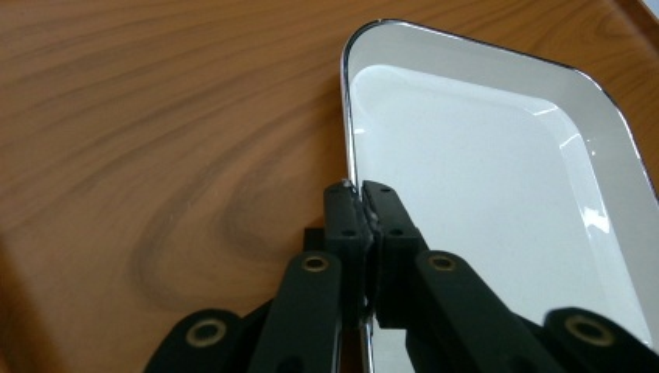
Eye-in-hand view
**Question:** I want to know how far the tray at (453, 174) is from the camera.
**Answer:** The camera is 13.3 cm from the tray at (453, 174).

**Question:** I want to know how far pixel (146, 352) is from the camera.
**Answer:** The camera is 8.8 cm from pixel (146, 352).

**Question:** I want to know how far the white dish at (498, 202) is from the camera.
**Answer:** The camera is 13.7 cm from the white dish at (498, 202).

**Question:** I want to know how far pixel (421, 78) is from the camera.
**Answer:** The camera is 15.1 cm from pixel (421, 78).

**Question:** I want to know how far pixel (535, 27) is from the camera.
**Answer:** The camera is 20.6 cm from pixel (535, 27).

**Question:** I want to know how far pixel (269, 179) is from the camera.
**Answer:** The camera is 11.6 cm from pixel (269, 179).

